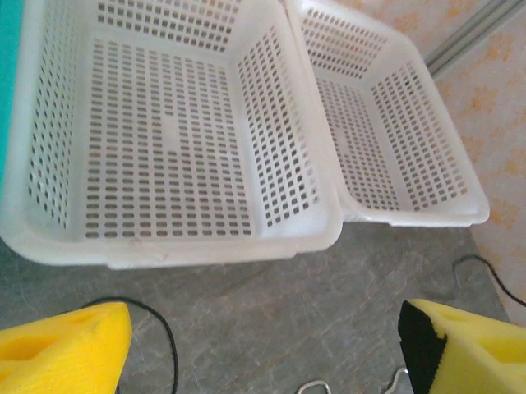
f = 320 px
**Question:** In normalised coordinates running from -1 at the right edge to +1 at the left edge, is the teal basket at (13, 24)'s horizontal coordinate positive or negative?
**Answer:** positive

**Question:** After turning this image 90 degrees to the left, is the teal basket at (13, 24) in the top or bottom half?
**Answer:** bottom

